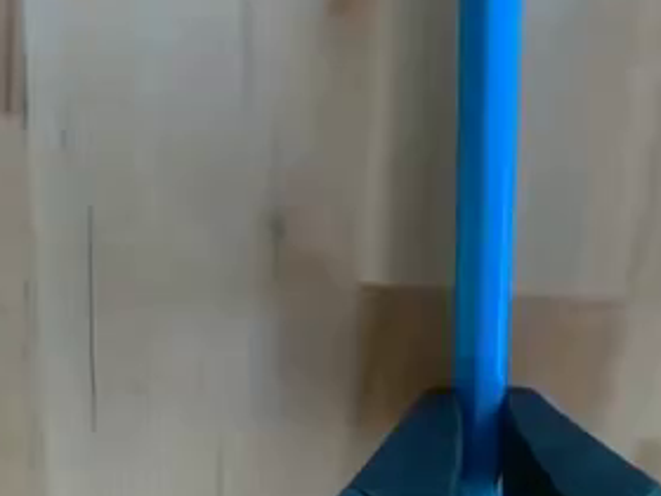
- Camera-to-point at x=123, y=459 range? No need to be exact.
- 115 millimeters
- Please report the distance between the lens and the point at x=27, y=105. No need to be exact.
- 103 millimeters
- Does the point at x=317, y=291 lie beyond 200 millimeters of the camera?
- no
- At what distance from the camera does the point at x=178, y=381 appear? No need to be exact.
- 111 millimeters
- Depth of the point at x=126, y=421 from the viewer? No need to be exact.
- 113 millimeters
